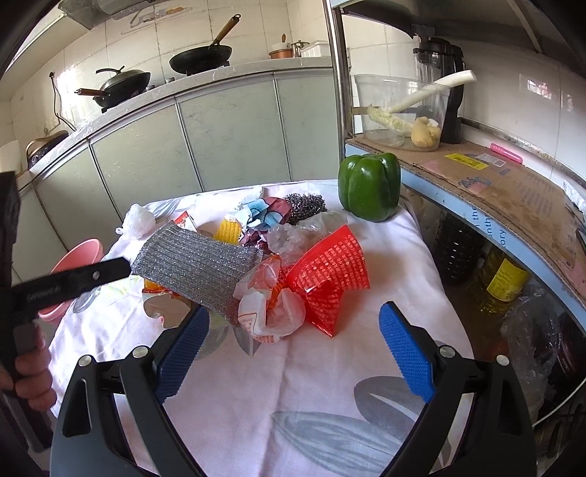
Operator: Nearer to camera: pixel (332,386), or pixel (382,93)?
[A] pixel (382,93) [B] pixel (332,386)
Robot: B
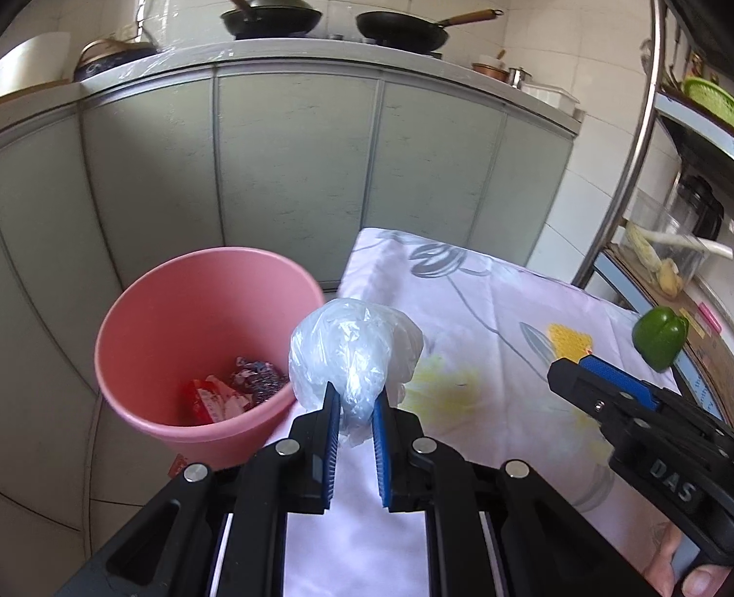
Operator: Nearer to camera: pixel (544,198), or pixel (351,315)?
[A] pixel (544,198) [B] pixel (351,315)
Robot: B
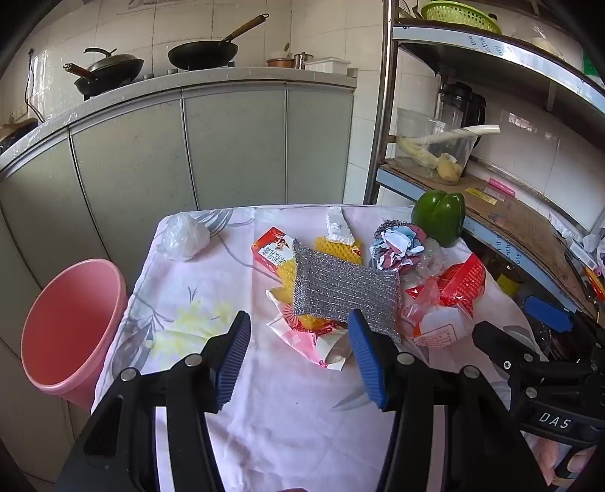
Operator: Nearer to camera: pixel (266,237), or pixel (427,251)?
[A] pixel (266,237) [B] pixel (427,251)
Robot: B
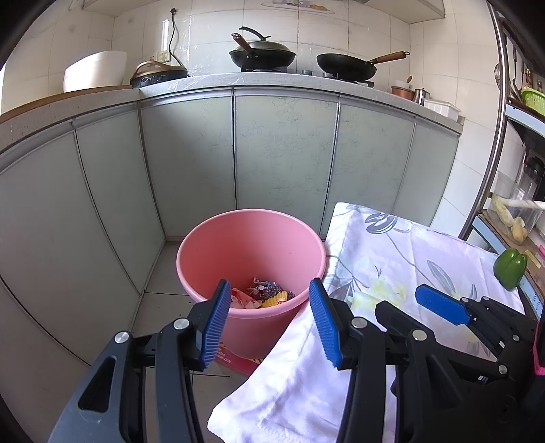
Operator: Nearer to camera: pixel (231,204), or pixel (299,336)?
[A] pixel (231,204) [B] pixel (299,336)
Robot: B
